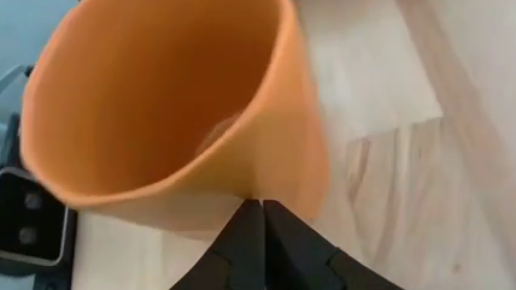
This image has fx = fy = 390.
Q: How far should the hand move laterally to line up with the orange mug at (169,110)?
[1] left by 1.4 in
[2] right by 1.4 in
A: 1
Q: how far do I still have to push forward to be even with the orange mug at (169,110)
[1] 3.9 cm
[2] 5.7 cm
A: 2
